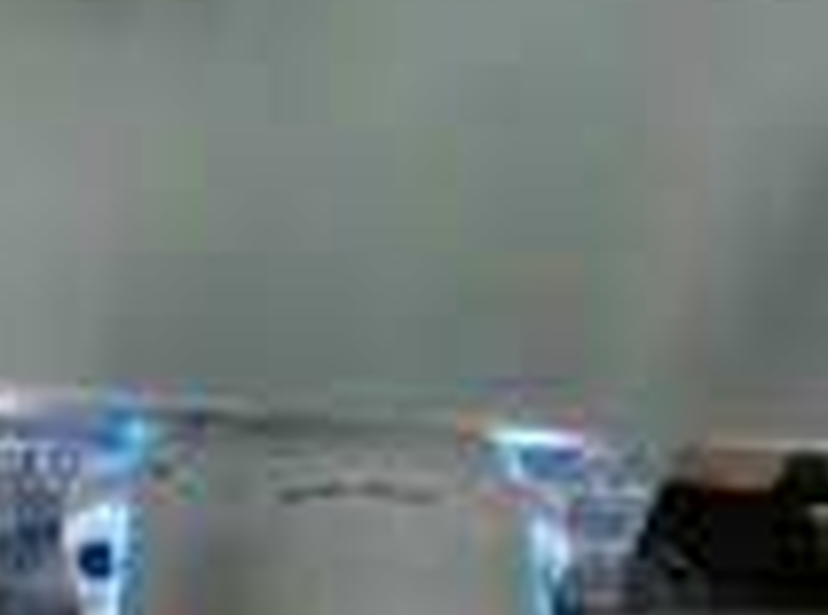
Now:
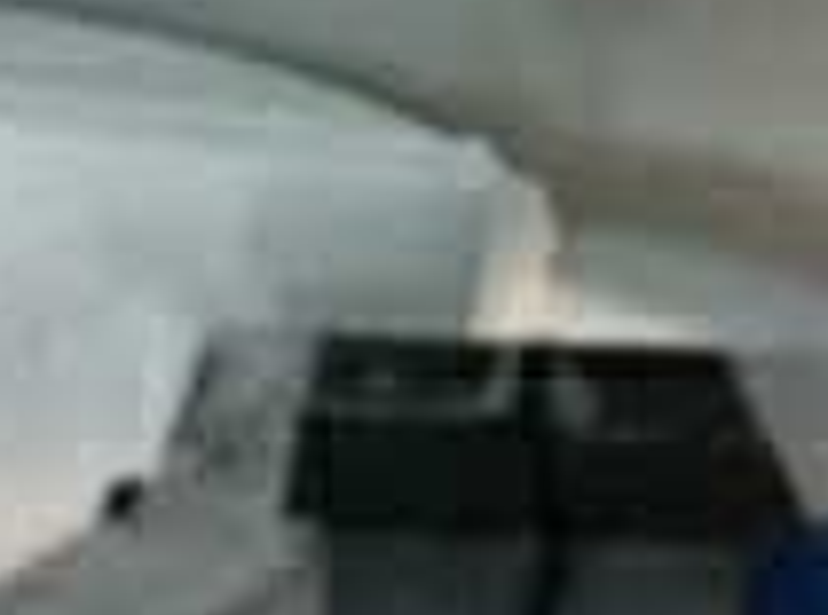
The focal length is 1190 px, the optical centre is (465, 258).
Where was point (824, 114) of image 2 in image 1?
out of view
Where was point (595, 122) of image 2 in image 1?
out of view
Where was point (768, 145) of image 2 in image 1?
out of view
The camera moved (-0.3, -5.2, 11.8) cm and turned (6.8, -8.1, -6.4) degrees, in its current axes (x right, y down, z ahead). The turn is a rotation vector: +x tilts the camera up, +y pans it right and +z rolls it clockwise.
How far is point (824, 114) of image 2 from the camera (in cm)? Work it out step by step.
Same point in image 1: out of view, so can't triangulate
Depth ≈ 8.0 cm
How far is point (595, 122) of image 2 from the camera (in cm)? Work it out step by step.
Same point in image 1: out of view, so can't triangulate
Depth ≈ 8.1 cm
